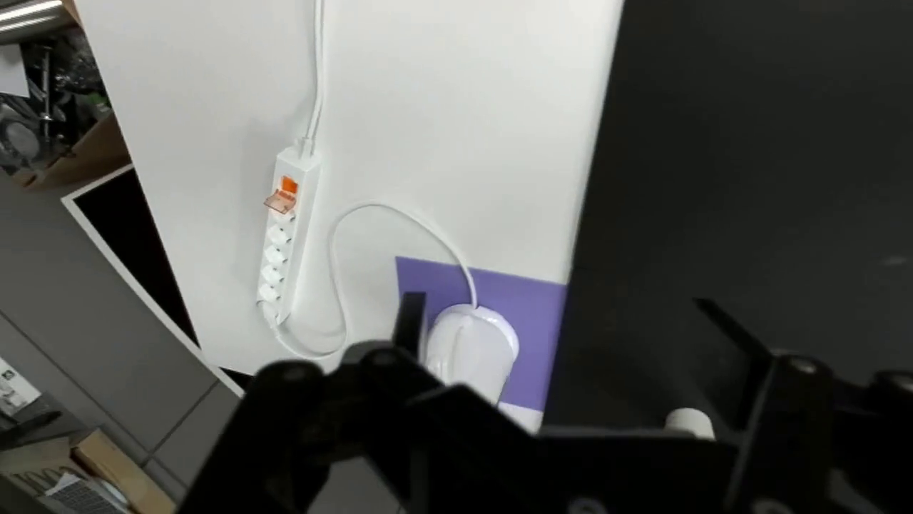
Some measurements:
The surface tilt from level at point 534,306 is 1°.
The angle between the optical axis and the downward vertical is 38°.
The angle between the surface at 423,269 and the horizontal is 0°.
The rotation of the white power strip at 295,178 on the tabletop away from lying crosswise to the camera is 72°.
